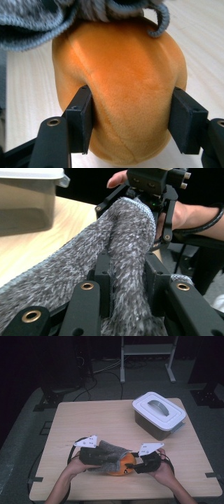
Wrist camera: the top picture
The distance between the lens and the spot at (x=61, y=52) is 9.1 centimetres.
The orange plush toy at (x=123, y=91) sits 7.8 centimetres from the camera.
The vector from the spot at (x=221, y=47) to the orange plush toy at (x=123, y=91) has a length of 27.2 centimetres.
Between the spot at (x=66, y=92) and the spot at (x=221, y=47), the one that lies farther from the camera is the spot at (x=221, y=47).
The spot at (x=55, y=54) appears at a camera distance of 9.6 centimetres.
